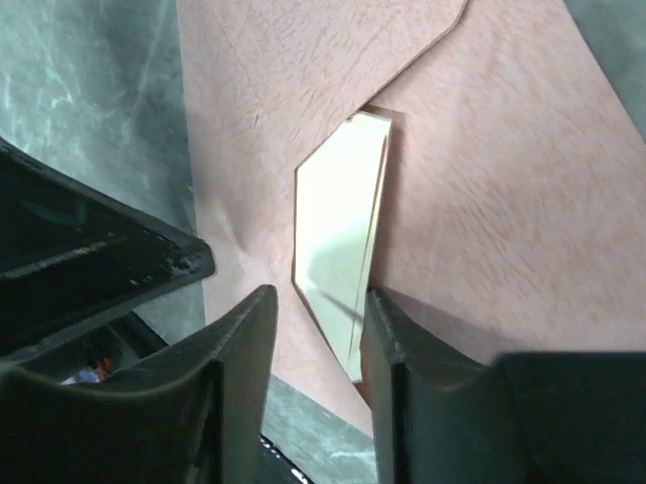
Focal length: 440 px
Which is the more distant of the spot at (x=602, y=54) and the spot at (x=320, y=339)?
The spot at (x=320, y=339) is more distant.
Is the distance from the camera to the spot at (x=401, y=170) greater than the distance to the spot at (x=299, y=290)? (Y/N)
N
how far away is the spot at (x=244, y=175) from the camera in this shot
About 6.6 in.
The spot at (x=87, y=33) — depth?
The spot at (x=87, y=33) sits about 7.8 in away.
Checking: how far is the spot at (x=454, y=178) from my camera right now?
4.7 in from the camera.
